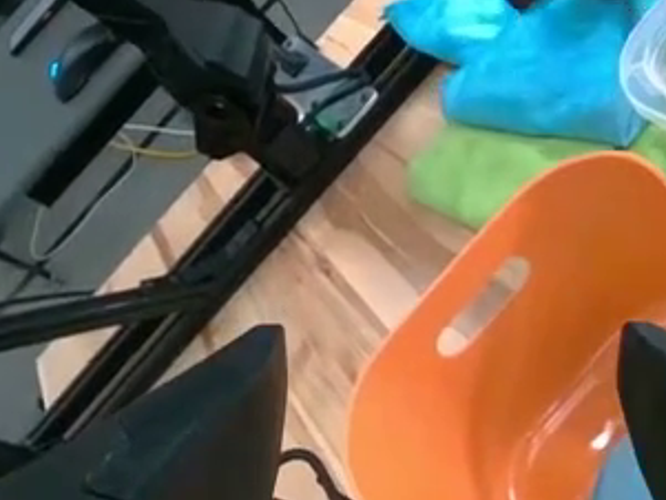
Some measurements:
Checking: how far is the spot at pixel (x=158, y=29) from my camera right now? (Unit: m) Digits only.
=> 0.490
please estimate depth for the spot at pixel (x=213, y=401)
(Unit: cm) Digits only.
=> 8.0
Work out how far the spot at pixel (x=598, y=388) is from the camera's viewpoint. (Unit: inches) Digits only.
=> 14.7
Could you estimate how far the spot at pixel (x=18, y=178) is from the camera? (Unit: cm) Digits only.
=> 94.8
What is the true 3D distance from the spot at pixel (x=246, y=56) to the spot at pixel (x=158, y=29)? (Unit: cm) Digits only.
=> 6.1
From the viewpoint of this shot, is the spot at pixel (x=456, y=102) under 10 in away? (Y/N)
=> N
